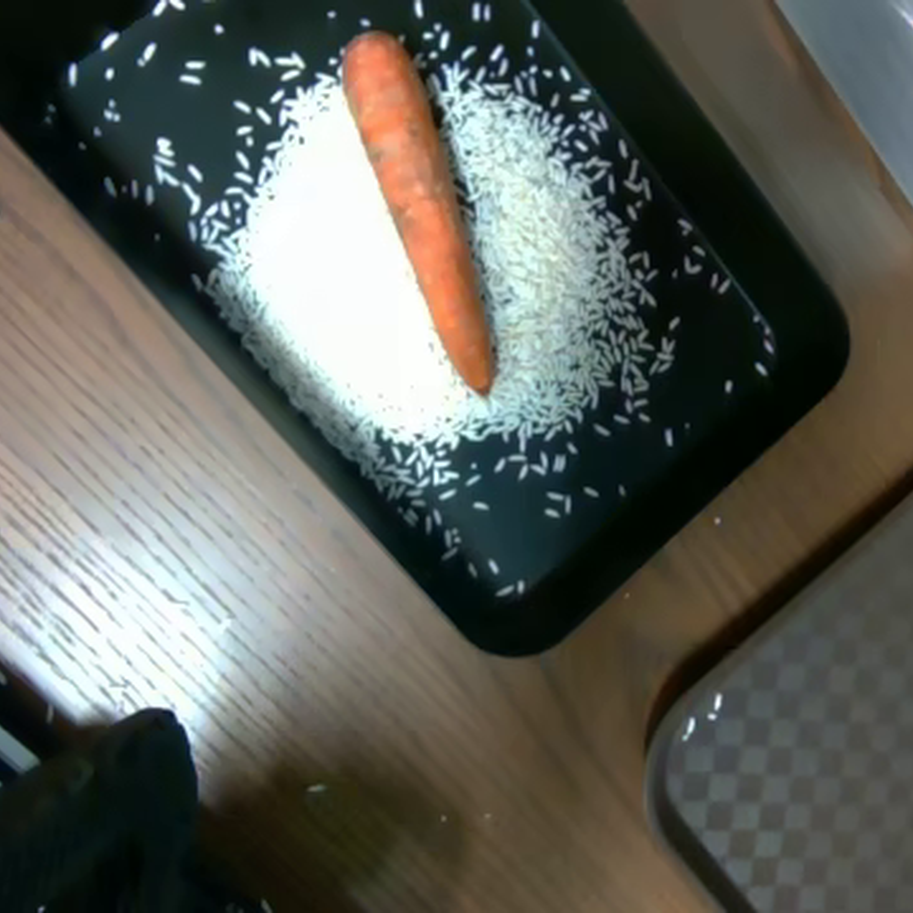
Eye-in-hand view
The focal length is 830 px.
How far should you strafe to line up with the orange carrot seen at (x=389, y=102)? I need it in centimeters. 6.1 centimeters left
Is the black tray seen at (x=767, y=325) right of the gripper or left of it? Right
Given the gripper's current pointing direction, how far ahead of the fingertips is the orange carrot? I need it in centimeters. 23.5 centimeters
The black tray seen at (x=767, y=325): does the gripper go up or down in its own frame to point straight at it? Down
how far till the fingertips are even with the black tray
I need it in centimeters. 26.3 centimeters
